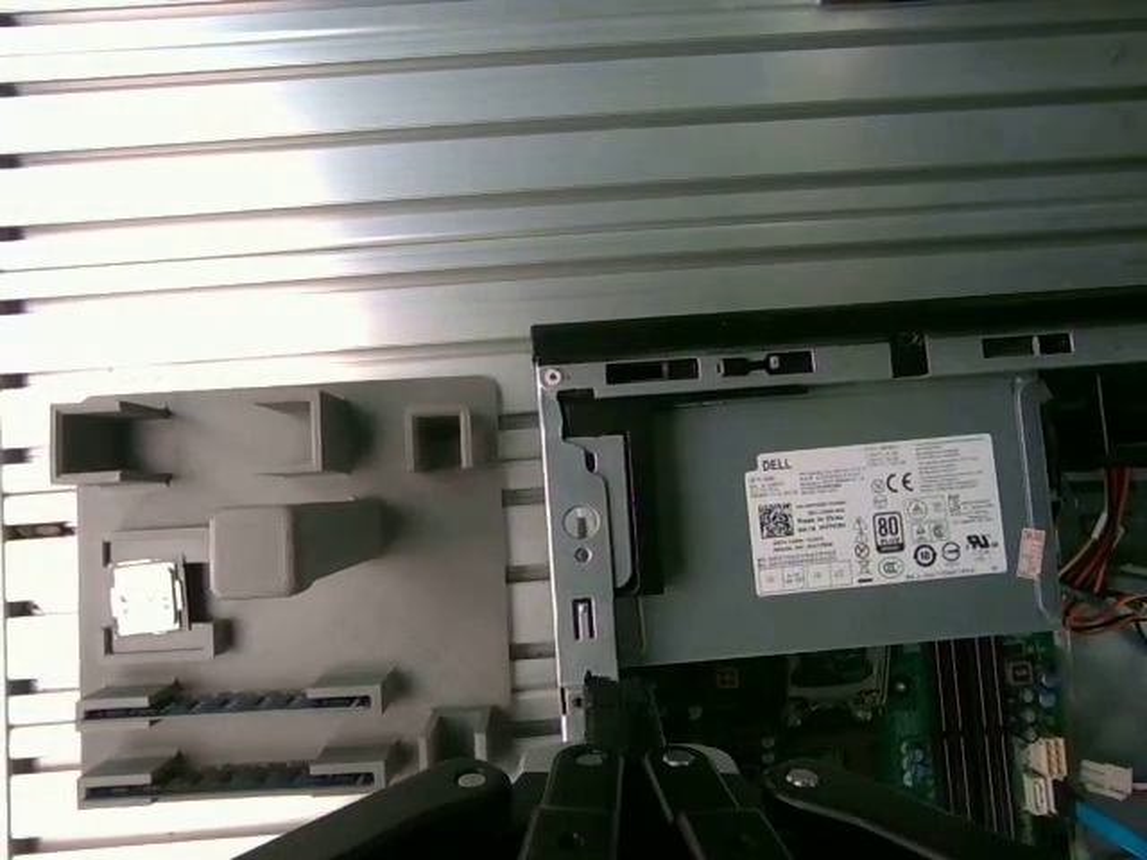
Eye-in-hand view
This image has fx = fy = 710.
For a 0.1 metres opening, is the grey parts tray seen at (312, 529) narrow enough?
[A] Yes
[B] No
[B] No
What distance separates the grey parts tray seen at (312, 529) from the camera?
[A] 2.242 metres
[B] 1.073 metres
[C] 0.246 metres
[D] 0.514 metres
[C] 0.246 metres
